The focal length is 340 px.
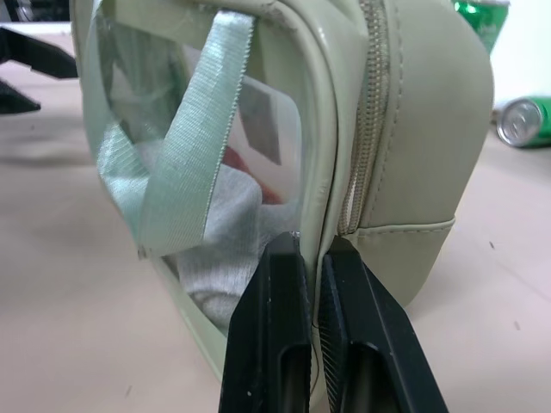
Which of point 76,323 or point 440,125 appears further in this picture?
point 76,323

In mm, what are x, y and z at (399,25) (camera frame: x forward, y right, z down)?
(84, 32, -46)

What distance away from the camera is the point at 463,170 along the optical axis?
111 millimetres

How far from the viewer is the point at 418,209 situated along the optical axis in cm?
11.3

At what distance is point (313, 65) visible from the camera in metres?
0.07

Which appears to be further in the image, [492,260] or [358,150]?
[492,260]

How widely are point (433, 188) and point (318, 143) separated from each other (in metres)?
0.06

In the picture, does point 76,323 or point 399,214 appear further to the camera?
point 76,323

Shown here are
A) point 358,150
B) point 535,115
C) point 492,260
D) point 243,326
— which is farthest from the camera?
point 535,115

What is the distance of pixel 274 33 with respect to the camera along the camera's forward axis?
7.9 cm

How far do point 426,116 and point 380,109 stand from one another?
0.053 ft

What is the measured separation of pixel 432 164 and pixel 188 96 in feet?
0.25

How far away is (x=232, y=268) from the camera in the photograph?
0.483 ft

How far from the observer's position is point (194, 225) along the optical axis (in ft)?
0.38

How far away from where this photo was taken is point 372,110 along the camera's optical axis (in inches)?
3.43

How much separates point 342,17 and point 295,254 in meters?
0.05

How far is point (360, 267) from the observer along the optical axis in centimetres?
7.4

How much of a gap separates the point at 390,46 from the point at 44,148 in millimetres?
333

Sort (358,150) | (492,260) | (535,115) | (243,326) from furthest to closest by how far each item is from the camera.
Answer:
(535,115), (492,260), (358,150), (243,326)

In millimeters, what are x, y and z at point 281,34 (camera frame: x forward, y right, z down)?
(77, 2, -40)

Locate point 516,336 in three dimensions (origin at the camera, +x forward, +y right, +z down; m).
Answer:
(0.190, 0.140, 0.074)

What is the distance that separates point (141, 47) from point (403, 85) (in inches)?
5.24

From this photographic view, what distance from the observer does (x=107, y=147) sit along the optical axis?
19.9 centimetres
